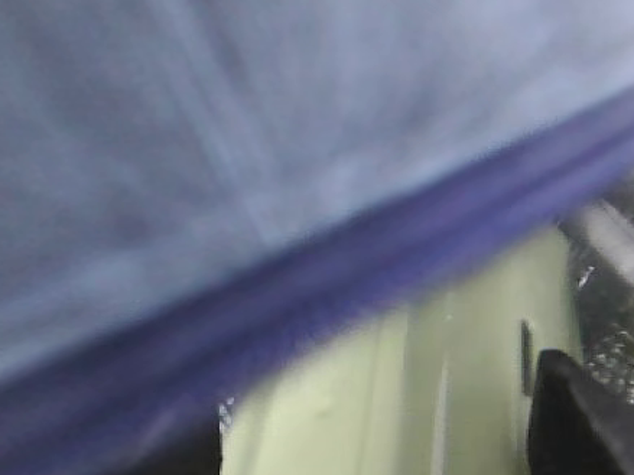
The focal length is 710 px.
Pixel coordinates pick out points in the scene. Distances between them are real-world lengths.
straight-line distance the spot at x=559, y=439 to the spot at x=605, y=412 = 0.01 m.
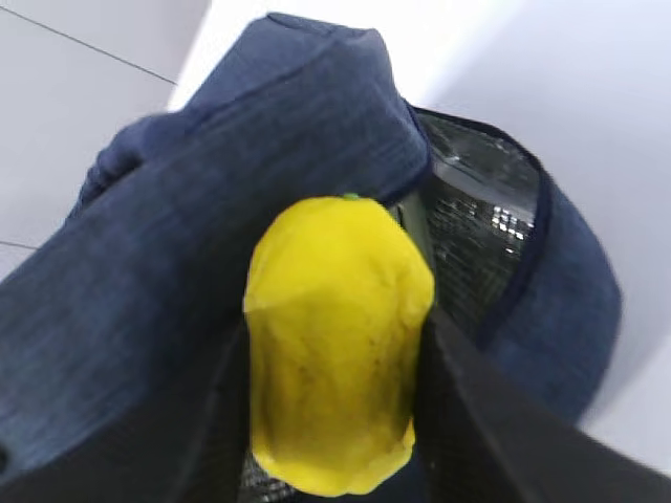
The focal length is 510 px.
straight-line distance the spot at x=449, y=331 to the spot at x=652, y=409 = 0.14 m.
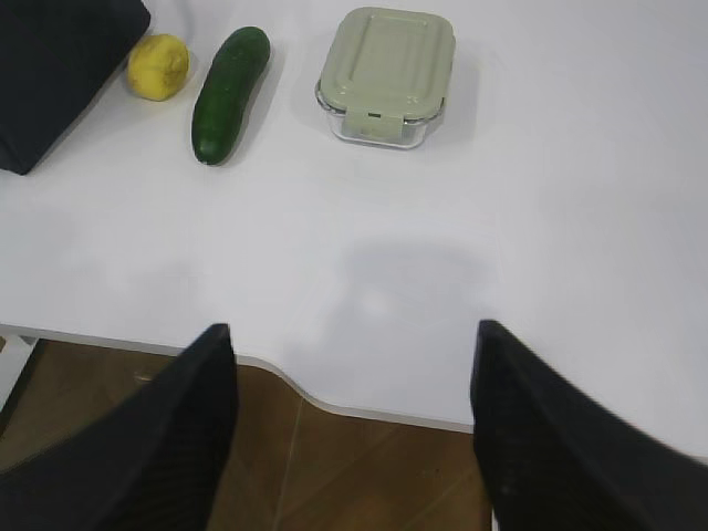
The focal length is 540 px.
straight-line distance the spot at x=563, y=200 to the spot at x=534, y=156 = 0.05 m.
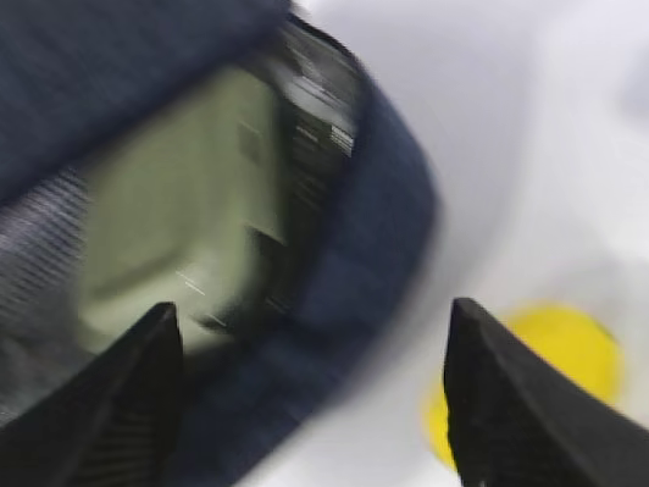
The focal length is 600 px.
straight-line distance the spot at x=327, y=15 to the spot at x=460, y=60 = 0.17 m.
